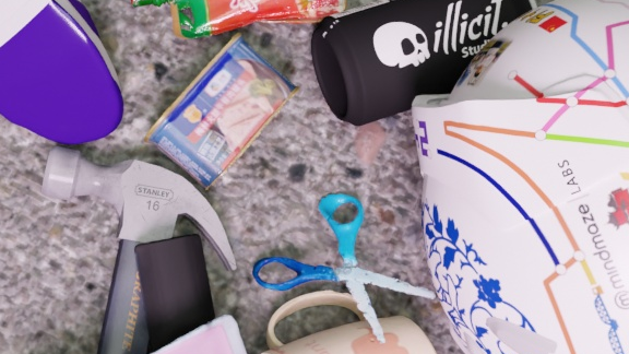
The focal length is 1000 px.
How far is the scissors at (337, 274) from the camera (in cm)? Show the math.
Edge pixels: (327, 194), (428, 298)
Physical size parallel to the image plane ~ 9.7 cm
Apparent size = sqrt((428 - 327)**2 + (298 - 194)**2) = 145 px
Depth = focal length * physical size / apparent size = 1000 * 9.7 / 145 = 66.9 cm
